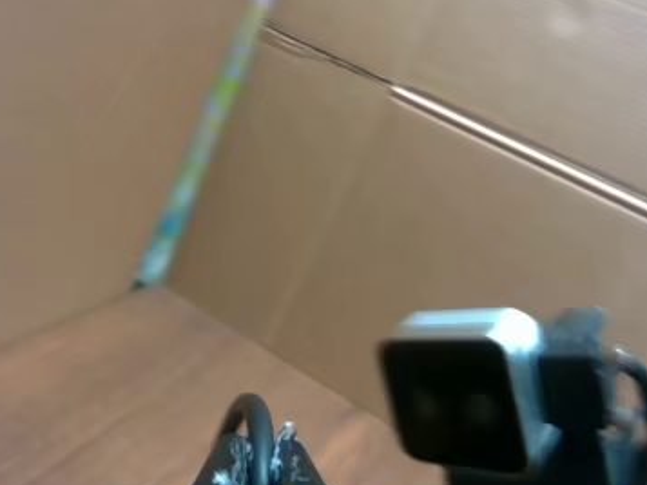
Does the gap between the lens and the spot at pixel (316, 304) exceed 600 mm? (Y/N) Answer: Y
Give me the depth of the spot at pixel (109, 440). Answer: 613 mm
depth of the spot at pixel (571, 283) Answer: 785 mm
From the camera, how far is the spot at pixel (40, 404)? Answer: 613 mm
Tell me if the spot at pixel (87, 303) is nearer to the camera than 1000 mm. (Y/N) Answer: Y
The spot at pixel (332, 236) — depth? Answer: 872 mm
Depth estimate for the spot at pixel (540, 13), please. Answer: 744 mm
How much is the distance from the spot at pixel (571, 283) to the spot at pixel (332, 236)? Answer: 324 mm
